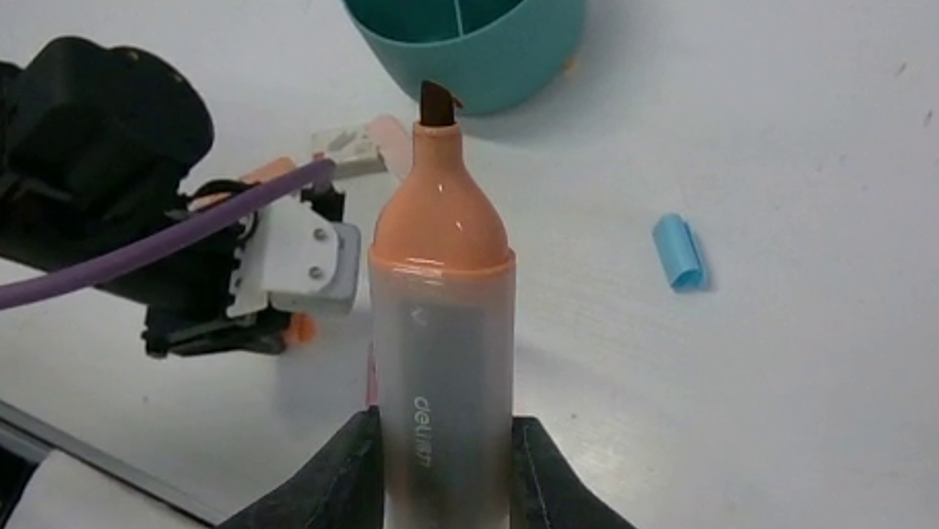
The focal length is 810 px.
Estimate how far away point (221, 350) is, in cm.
48.3
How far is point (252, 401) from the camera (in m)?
0.540
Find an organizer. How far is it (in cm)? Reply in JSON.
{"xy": [481, 17], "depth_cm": 50.5}
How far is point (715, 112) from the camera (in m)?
0.504
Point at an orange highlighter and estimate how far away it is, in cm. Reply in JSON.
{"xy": [440, 255], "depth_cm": 12.0}
